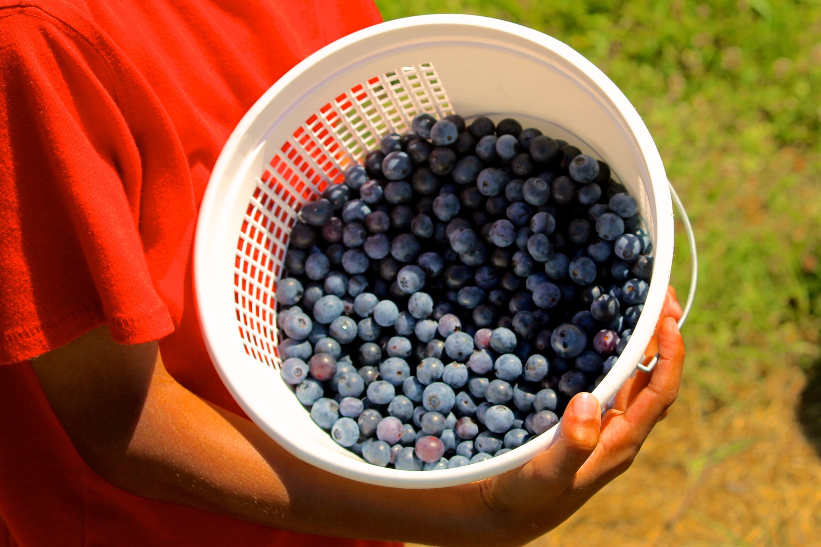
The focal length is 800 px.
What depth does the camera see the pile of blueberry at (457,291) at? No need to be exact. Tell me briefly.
It's about 16 inches away.
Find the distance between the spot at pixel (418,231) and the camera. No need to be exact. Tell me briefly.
Approximately 16 inches.
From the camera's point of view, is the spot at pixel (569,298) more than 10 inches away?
yes
